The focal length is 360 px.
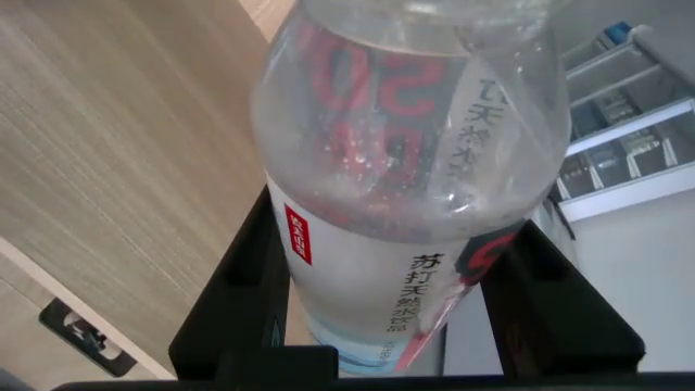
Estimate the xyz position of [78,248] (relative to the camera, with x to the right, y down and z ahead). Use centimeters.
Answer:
(-24.4, 5.0, 32.2)

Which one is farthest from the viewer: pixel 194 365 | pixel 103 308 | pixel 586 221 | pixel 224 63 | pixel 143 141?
pixel 586 221

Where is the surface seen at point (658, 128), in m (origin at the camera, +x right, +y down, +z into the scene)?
(2.181, -0.455, 2.439)

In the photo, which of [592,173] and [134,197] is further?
[592,173]

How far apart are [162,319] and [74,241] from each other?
112 millimetres

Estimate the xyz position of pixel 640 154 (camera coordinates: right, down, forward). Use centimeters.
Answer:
(210.5, -28.1, 250.3)

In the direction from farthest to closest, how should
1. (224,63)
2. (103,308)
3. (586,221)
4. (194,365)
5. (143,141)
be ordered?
1. (586,221)
2. (224,63)
3. (143,141)
4. (103,308)
5. (194,365)

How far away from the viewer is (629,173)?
8.260 ft

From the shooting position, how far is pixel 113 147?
381 mm

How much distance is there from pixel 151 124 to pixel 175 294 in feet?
0.679

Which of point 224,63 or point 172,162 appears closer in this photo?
point 172,162

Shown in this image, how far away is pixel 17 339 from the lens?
428mm

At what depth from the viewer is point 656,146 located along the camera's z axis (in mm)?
2462

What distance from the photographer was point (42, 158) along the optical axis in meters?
0.324

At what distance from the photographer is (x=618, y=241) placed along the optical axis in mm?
2353

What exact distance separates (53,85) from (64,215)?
0.452 ft

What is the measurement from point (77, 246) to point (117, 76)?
209mm

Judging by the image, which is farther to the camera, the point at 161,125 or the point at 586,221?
the point at 586,221

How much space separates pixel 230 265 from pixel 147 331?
0.328 metres

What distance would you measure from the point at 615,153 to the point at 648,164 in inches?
8.31

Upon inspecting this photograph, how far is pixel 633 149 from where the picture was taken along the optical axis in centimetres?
251.5

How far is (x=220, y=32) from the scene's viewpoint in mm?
607

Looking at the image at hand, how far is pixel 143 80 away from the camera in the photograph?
442 millimetres
